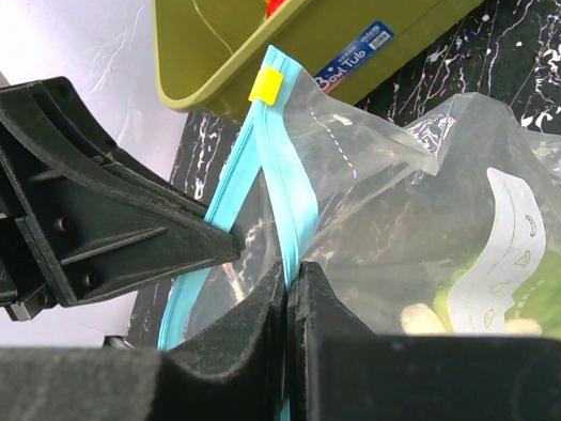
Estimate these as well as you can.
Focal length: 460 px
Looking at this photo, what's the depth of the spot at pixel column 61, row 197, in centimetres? 21.3 centimetres or so.
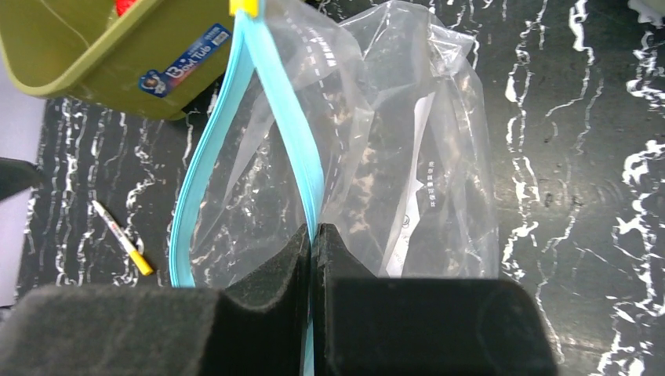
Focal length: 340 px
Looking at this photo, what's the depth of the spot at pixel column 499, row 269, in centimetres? 32.4 centimetres or so.
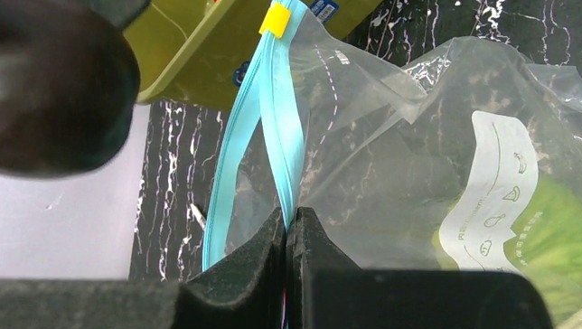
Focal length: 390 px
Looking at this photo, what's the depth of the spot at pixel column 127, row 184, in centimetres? 70.5 centimetres or so.
